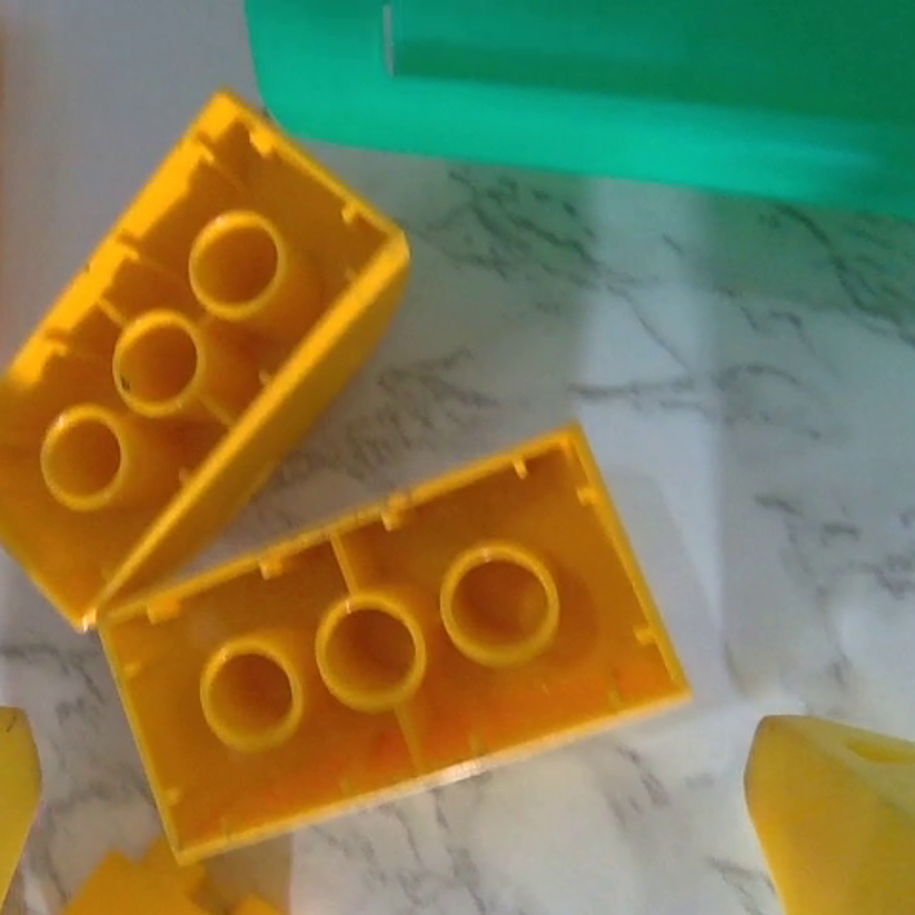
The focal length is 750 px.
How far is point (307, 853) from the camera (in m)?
0.11
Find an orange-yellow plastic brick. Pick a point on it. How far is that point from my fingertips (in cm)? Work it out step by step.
Where the fingertips would meet: at (393, 753), depth ≈ 9.3 cm
Orange-yellow plastic brick: at (467, 624), depth ≈ 8.6 cm
Ahead = object depth − fingertip depth = 8.6 − 9.3 = -0.7 cm
Right of the fingertips ≈ 0.8 cm
Down from the fingertips ≈ -1.8 cm
Distance = √(ahead² + right² + down²) = √((-0.7)² + 0.8² + (-1.8)²) = 2.1 cm
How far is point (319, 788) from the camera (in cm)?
8.9
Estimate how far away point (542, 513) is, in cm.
8.7
